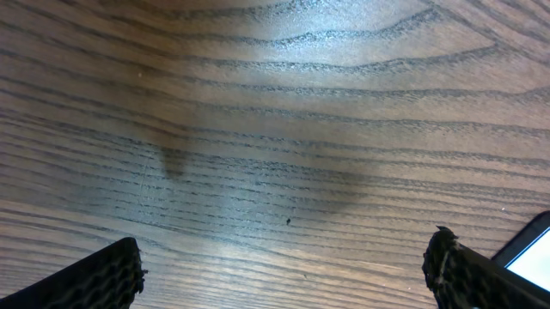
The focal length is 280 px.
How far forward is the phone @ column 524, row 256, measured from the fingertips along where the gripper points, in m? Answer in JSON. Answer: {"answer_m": 0.048}
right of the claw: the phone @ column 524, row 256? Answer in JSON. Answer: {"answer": true}
